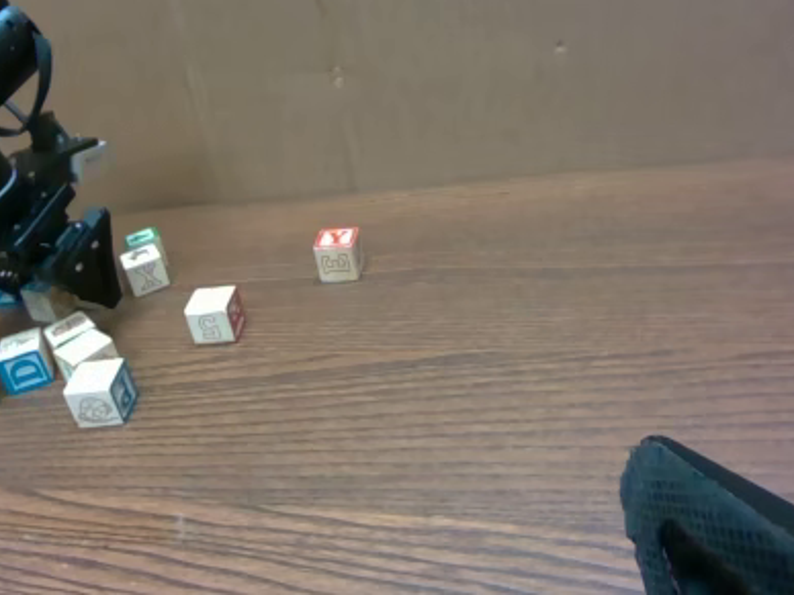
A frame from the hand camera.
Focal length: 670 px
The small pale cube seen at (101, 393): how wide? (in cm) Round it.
approximately 4 centimetres
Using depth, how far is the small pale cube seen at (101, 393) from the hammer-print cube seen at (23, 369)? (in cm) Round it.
approximately 9 centimetres
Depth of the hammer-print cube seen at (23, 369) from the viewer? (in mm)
approximately 452 millimetres
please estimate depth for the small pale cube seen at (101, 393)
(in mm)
approximately 394 millimetres
